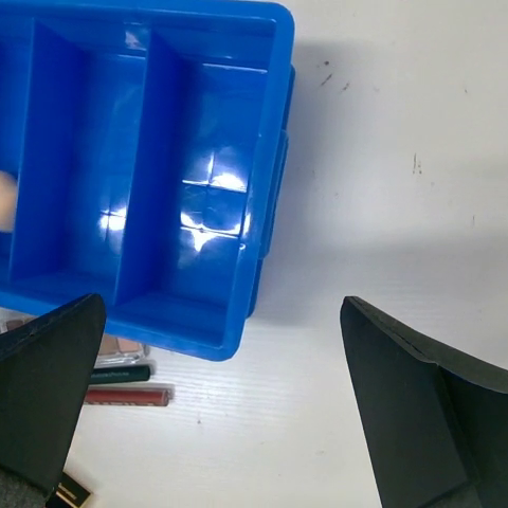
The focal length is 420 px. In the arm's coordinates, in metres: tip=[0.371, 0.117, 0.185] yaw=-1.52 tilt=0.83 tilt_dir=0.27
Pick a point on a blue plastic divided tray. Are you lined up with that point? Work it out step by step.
Blue plastic divided tray: pixel (26, 106)
Going straight down, the gripper lands at: (281, 261)
Error right in the image ≈ -0.164 m
Error up in the image ≈ 0.106 m
Image right, in the arm's axes = (cos(yaw), sin(yaw)) = (cos(-1.52), sin(-1.52)) = (0.051, -0.999)
Image up, in the arm's axes = (-sin(yaw), cos(yaw)) = (0.999, 0.051)
Move = error right · image right + error up · image up = -0.164 · (0.051, -0.999) + 0.106 · (0.999, 0.051) = (0.098, 0.169) m
Target = tip + move = (0.371, 0.117) + (0.098, 0.169) = (0.469, 0.286) m
Distance to move = √(0.098² + 0.169²) = 0.195 m
Lined up (within 0.02 m)? 0.195 ≥ 0.02, so no
